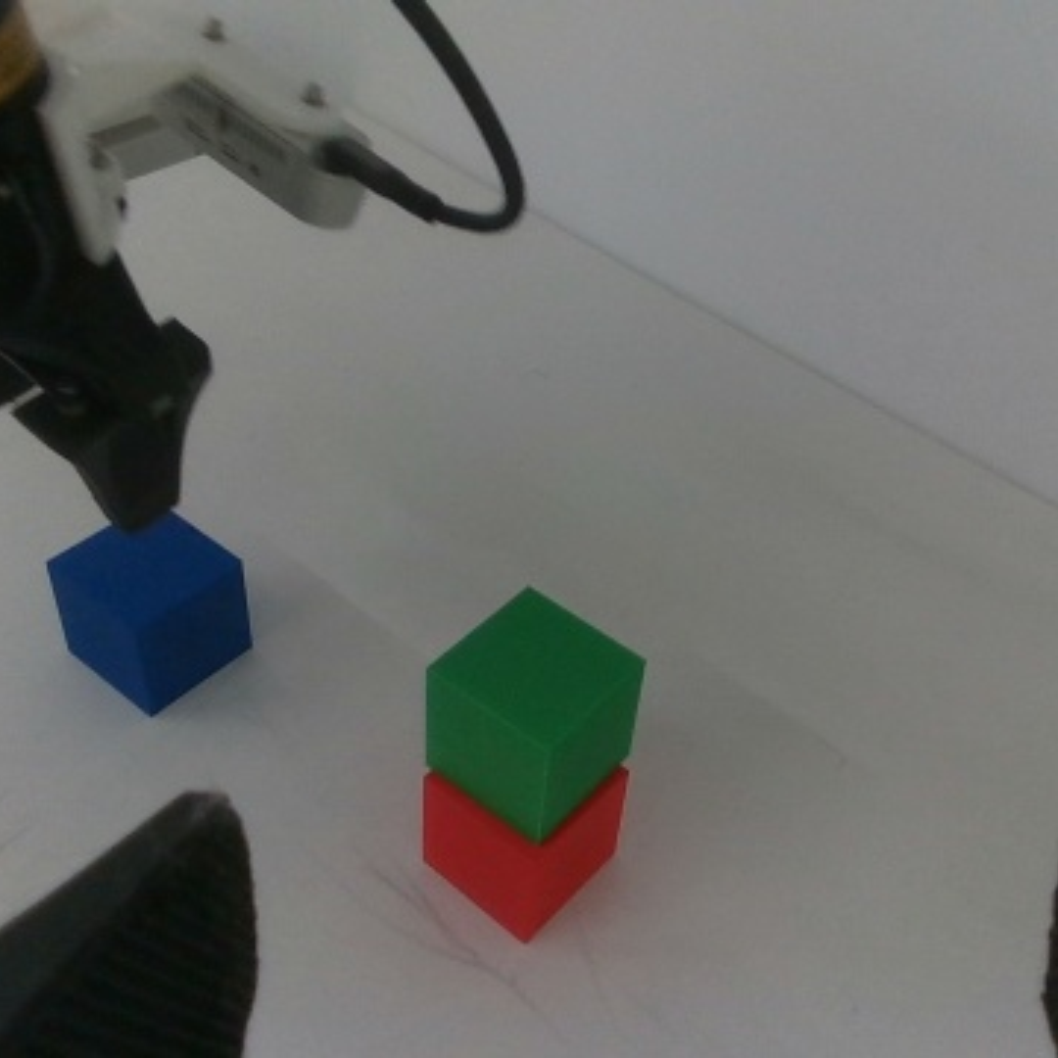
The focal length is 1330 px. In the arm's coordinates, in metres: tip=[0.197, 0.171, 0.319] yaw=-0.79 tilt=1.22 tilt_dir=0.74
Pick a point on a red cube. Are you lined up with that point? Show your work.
Red cube: pixel (521, 841)
Where the gripper would land if lowered straight down: below the picture
Offset right in the picture ≈ 0.000 m
Offset up in the picture ≈ 0.196 m
Picture right, in the arm's axes = (cos(yaw), sin(yaw)) = (cos(-0.79), sin(-0.79)) = (0.704, -0.710)
Picture up, in the arm's axes = (-sin(yaw), cos(yaw)) = (0.710, 0.704)
Move = offset right · picture right + offset up · picture up = 0.000 · (0.704, -0.710) + 0.196 · (0.710, 0.704) = (0.139, 0.138) m
Goal = tip + move = (0.197, 0.171) + (0.139, 0.138) = (0.336, 0.309) m
Length of the move = √(0.139² + 0.138²) = 0.196 m
Lined up (within 0.02 m)? 0.196 ≥ 0.02, so no
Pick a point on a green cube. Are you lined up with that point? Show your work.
Green cube: pixel (533, 706)
Where the gripper would land if lowered straight down: below the picture
Offset right in the picture ≈ -0.002 m
Offset up in the picture ≈ 0.203 m
Picture right, in the arm's axes = (cos(yaw), sin(yaw)) = (cos(-0.79), sin(-0.79)) = (0.704, -0.710)
Picture up, in the arm's axes = (-sin(yaw), cos(yaw)) = (0.710, 0.704)
Move = offset right · picture right + offset up · picture up = -0.002 · (0.704, -0.710) + 0.203 · (0.710, 0.704) = (0.143, 0.144) m
Goal = tip + move = (0.197, 0.171) + (0.143, 0.144) = (0.340, 0.315) m
Length of the move = √(0.143² + 0.144²) = 0.203 m
Lined up (within 0.02 m)? 0.203 ≥ 0.02, so no
